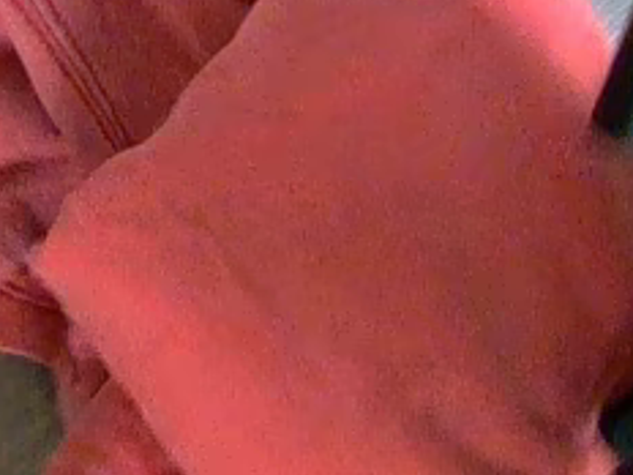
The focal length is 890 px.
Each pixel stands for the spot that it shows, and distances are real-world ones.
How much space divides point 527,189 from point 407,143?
0.031 meters

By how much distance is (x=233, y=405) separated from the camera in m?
0.183

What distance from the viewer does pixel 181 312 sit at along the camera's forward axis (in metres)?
0.181

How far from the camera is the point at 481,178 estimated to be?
0.209m

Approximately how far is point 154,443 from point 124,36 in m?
0.088

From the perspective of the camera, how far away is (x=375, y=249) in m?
0.199

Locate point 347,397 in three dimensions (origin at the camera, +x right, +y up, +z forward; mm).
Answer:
(6, -34, 192)

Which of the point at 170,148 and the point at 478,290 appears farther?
the point at 478,290

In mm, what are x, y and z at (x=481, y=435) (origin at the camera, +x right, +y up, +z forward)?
(36, -45, 205)

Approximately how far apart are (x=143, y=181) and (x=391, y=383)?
6.9cm

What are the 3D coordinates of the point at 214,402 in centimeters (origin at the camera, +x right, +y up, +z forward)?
(-2.1, -3.4, 18.2)

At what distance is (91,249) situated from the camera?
0.176 metres

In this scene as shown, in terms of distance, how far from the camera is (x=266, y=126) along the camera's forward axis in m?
0.191

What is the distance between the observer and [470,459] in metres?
0.202

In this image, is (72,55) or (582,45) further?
(582,45)

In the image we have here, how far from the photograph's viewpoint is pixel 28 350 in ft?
0.661

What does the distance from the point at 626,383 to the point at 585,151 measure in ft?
0.181

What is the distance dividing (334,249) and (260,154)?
2.6 cm

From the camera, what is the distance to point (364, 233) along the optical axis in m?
0.198

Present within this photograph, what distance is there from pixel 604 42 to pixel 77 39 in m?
0.122
